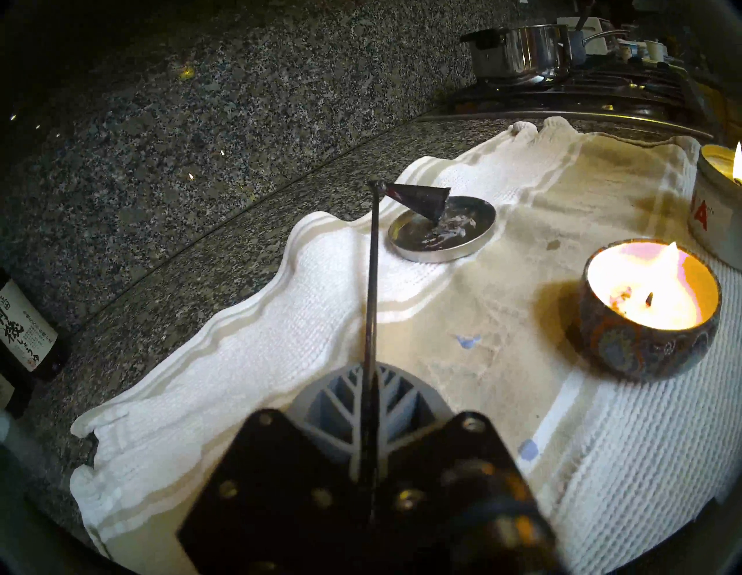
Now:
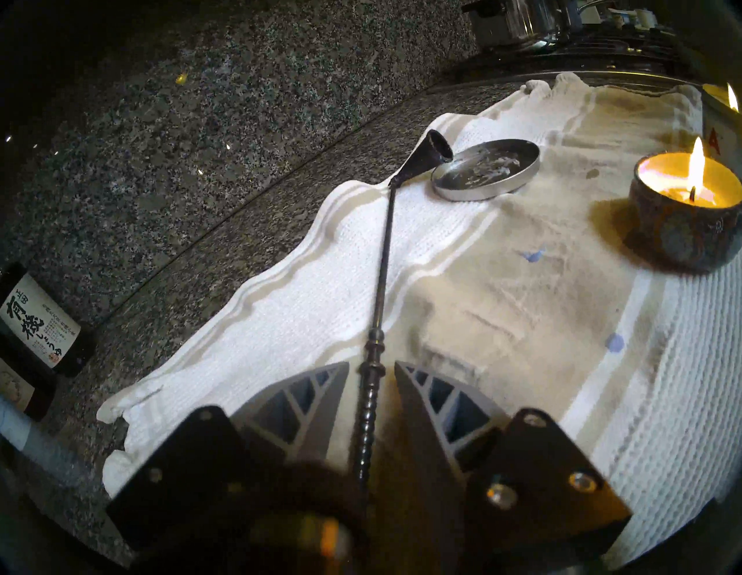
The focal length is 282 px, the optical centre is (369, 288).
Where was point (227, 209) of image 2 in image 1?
[208, 225]
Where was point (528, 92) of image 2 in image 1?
[514, 134]
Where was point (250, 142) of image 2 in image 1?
[235, 160]
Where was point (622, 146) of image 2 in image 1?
[594, 212]
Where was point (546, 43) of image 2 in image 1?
[543, 78]
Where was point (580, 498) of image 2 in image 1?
on the gripper
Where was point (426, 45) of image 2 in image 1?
[424, 71]
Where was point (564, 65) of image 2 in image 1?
[559, 103]
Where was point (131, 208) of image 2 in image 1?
[112, 220]
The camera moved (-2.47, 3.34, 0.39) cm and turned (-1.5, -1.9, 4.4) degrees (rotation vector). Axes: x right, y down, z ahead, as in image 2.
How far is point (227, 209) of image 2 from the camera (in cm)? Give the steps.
Same point in image 1: (208, 225)
Lens distortion: too large to triangulate
Depth ≈ 42.3 cm
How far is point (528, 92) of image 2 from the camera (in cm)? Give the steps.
Same point in image 1: (514, 134)
Lens distortion: too large to triangulate
Depth ≈ 33.1 cm
